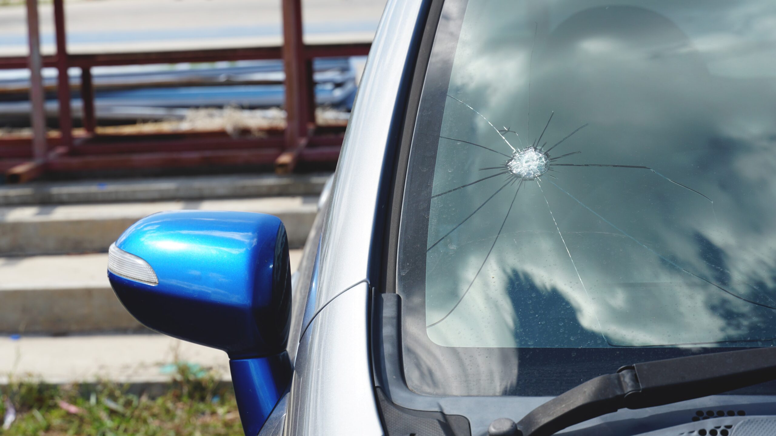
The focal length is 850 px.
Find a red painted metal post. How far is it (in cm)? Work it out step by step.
Pixel: (88, 100)
Opposite edges: (85, 67), (90, 133)
Size in pixels = √((90 − 85)² + (133 − 67)²) = 66 px
Real size ≈ 25.4 cm
Distance = focal length × real size / size in pixels = 850 × 25.4 / 66 = 327.1 cm
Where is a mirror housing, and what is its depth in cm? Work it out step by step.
Pixel: (215, 292)
Opposite edges: (148, 216), (289, 379)
Size in pixels = √((289 − 148)² + (379 − 216)²) = 216 px
Real size ≈ 26.2 cm
Distance = focal length × real size / size in pixels = 850 × 26.2 / 216 = 103.1 cm
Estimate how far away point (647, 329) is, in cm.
95.6
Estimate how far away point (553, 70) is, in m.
1.072
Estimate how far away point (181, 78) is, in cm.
408.8
